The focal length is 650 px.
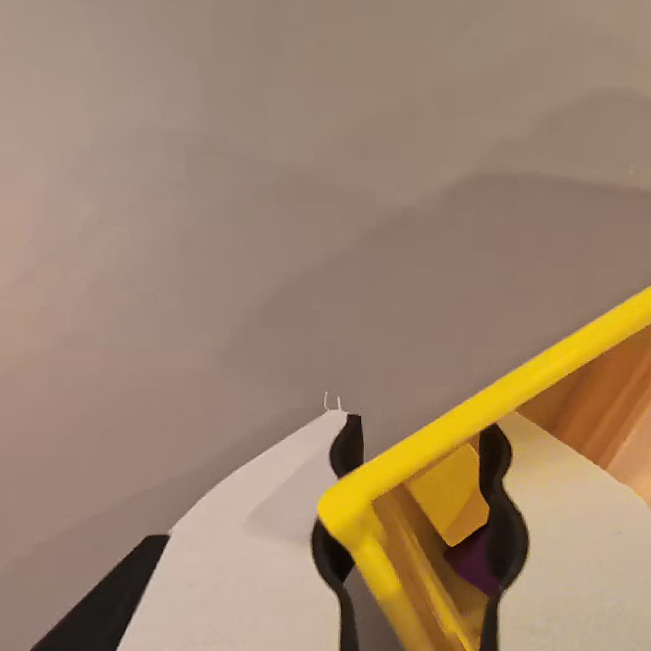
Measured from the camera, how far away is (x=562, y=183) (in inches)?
7.72

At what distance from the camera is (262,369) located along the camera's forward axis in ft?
0.620

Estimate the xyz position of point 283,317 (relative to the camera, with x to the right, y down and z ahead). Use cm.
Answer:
(-1.0, 0.0, 19.1)

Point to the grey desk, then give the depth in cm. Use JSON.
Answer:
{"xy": [67, 115], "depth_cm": 19.7}

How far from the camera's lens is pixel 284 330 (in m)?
0.190

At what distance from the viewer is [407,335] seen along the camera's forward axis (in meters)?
0.190

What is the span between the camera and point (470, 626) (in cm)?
16.9

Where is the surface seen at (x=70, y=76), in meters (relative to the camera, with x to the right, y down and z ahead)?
(-0.062, -0.060, 0.199)

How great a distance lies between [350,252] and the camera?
0.634 feet

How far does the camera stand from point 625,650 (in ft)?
0.211

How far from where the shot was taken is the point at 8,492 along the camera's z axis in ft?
0.604
